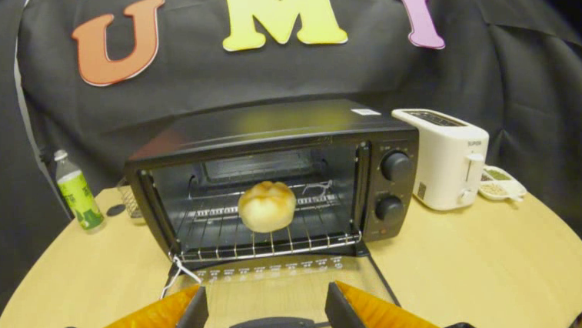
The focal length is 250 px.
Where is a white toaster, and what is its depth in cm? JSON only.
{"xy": [453, 149], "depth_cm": 30.2}
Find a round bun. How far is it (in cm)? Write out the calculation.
Pixel: (268, 201)
Edges: (240, 215), (295, 197)
Span in pixels = sqrt((295 - 240)^2 + (215 - 197)^2) = 58 px
Physical span: about 6.7 cm
Depth = focal length * physical span / span in pixels = 250 * 6.7 / 58 = 28.9 cm
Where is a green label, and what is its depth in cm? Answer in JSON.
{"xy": [73, 185], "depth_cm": 38.5}
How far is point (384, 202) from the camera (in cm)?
28.0
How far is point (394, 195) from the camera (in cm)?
27.8
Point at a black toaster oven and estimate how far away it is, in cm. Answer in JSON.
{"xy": [323, 145], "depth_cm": 24.3}
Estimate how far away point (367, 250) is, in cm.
30.8
